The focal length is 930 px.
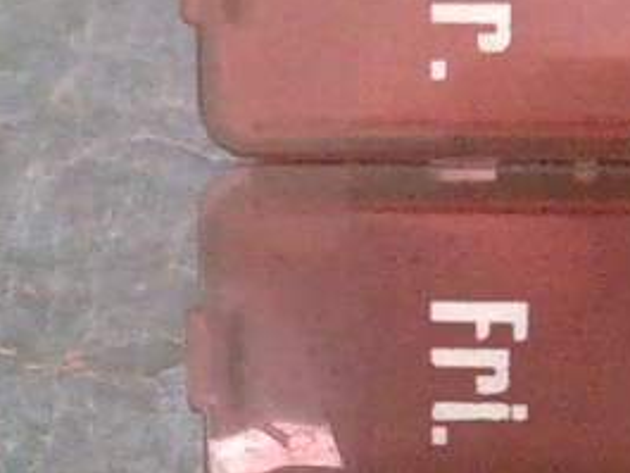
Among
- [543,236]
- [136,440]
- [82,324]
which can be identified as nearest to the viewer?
[543,236]

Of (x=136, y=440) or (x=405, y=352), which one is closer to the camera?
(x=405, y=352)

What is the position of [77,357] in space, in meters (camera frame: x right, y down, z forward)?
(-0.094, 0.050, 0.393)

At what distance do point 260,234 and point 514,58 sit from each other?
0.88 inches

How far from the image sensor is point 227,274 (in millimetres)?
72

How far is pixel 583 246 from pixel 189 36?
1.273 ft

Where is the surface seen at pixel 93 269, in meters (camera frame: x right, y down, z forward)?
(-0.090, 0.015, 0.408)

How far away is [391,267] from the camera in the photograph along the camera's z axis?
0.221ft

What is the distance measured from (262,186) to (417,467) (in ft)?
0.08

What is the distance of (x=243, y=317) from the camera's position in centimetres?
7.1

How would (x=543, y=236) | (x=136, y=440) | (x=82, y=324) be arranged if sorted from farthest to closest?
(x=82, y=324)
(x=136, y=440)
(x=543, y=236)

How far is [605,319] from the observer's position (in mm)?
63

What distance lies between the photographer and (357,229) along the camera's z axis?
0.07 metres

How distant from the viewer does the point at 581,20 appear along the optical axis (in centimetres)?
6.3

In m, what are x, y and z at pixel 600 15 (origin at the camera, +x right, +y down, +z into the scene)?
(0.020, -0.015, 0.063)

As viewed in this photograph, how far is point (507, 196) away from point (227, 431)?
2.8 centimetres

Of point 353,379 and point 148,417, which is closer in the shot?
point 353,379

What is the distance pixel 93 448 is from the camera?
14.51 inches

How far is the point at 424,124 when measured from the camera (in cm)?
6.6

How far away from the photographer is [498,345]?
0.214ft

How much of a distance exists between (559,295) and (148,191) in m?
0.36
